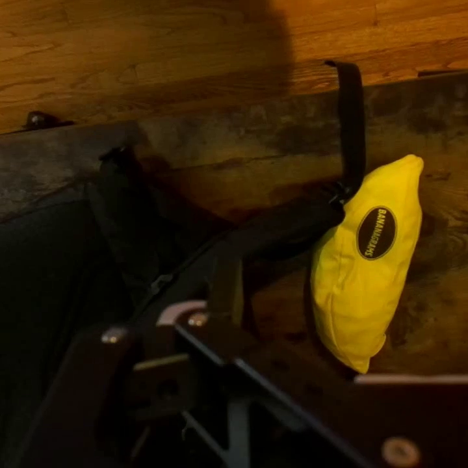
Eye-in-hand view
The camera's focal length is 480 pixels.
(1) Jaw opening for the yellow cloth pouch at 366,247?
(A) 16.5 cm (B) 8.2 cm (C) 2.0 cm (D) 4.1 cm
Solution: (B)
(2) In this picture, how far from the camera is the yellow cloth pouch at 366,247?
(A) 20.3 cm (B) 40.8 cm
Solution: (B)
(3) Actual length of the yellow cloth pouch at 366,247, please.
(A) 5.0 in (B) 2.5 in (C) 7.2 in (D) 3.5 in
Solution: (C)
